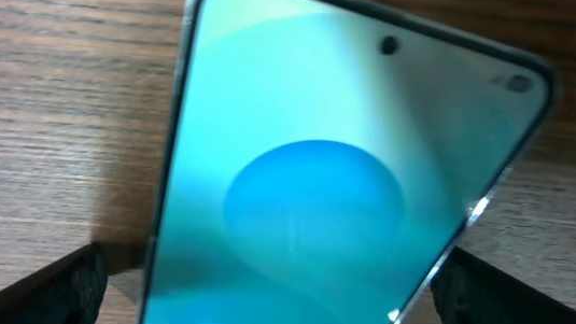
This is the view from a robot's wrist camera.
**Find the distance between the phone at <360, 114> and the camera.**
7.3 cm

**need to line up on the phone, how much each way**
1.9 cm to the right and 4.5 cm up

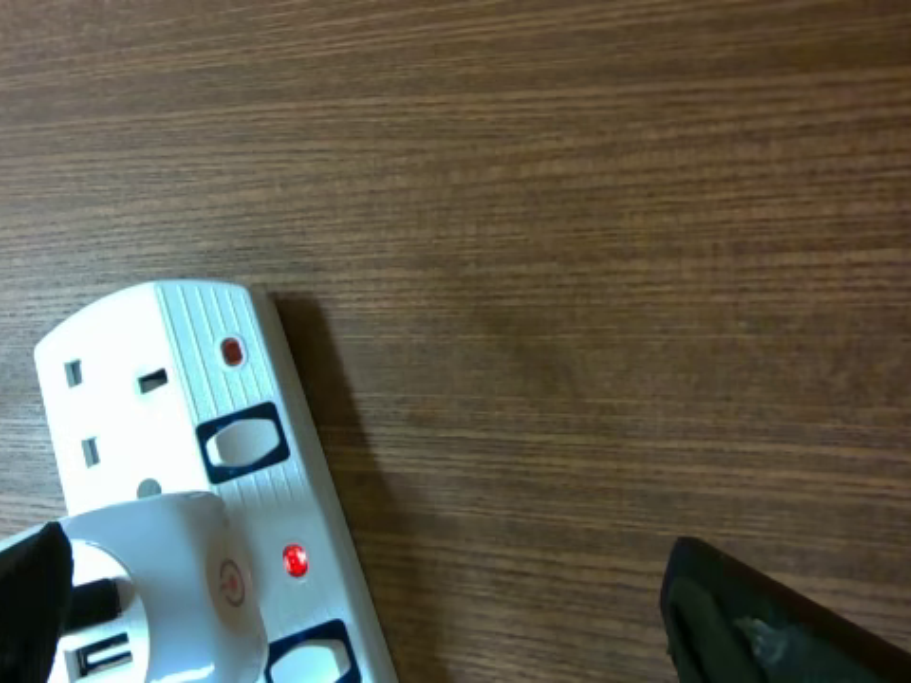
**Find the distance between the white plug at <177, 414> and the camera.**
15.5 cm

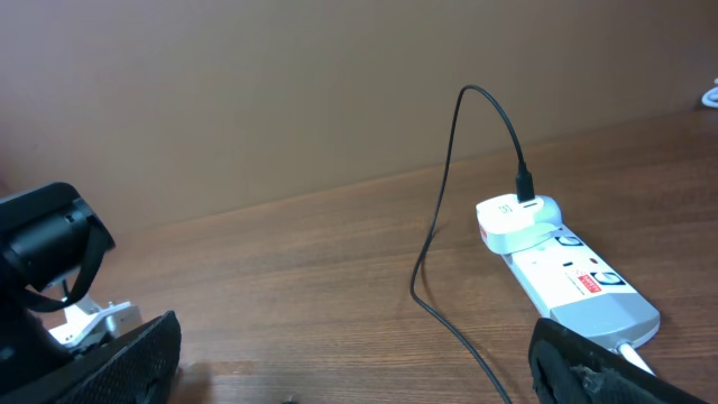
**Find the distance between the white plug at <517, 223> and the camera.**
31.7 cm

